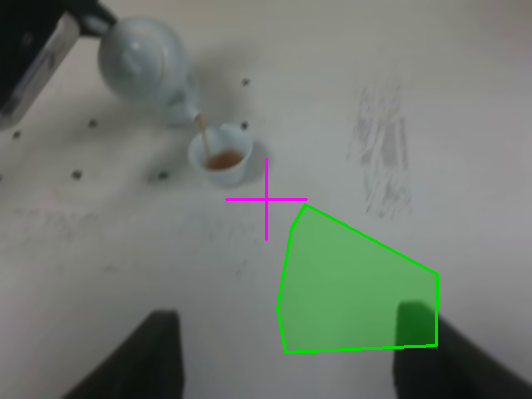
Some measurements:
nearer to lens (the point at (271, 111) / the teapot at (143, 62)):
teapot at (143, 62)
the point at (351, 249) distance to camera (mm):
428
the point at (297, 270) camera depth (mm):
419
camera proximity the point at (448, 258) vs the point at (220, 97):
point at (448, 258)
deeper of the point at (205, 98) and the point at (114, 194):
point at (205, 98)
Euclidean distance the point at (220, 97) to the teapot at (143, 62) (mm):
158
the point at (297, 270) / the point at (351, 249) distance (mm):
50
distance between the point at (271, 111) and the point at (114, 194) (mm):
183
